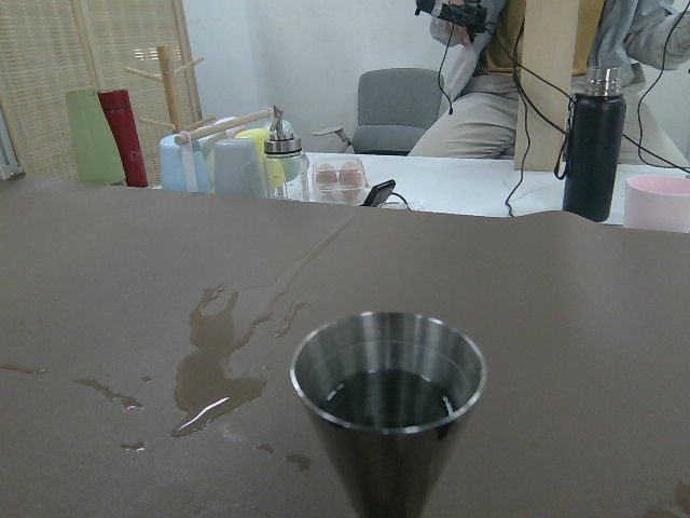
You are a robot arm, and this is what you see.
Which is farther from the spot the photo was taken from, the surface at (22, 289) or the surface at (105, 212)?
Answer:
surface at (105, 212)
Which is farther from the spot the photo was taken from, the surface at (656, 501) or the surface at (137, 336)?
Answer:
surface at (137, 336)
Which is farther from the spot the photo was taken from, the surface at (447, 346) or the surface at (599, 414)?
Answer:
surface at (599, 414)
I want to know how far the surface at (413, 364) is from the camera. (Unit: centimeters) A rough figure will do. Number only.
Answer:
14
